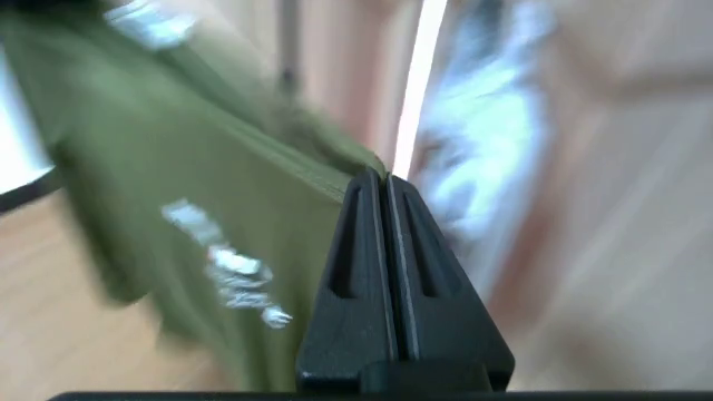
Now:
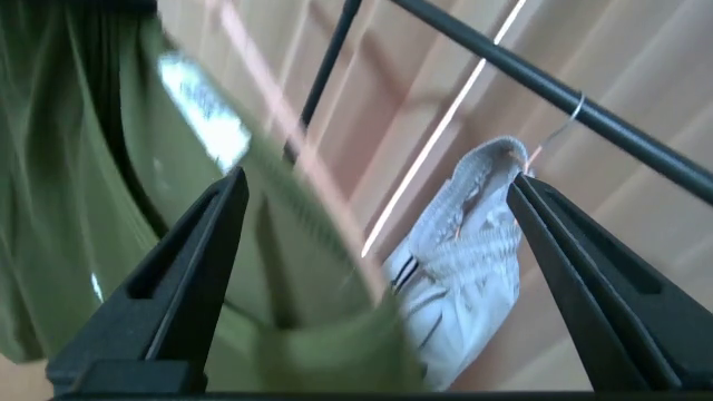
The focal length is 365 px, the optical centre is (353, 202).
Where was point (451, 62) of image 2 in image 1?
out of view
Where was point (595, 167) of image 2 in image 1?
out of view
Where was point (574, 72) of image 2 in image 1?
out of view
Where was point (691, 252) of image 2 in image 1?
out of view
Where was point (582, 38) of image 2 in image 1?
out of view
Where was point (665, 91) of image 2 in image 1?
out of view
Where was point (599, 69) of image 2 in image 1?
out of view
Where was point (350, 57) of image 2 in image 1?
out of view
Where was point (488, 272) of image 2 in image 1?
[502, 104]
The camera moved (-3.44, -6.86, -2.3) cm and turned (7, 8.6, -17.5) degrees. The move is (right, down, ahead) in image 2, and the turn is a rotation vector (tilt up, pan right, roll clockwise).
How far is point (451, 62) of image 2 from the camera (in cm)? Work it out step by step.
Same point in image 1: out of view, so can't triangulate
Estimated depth ≈ 57.6 cm
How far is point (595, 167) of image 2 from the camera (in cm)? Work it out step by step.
Same point in image 1: out of view, so can't triangulate
Estimated depth ≈ 53.5 cm
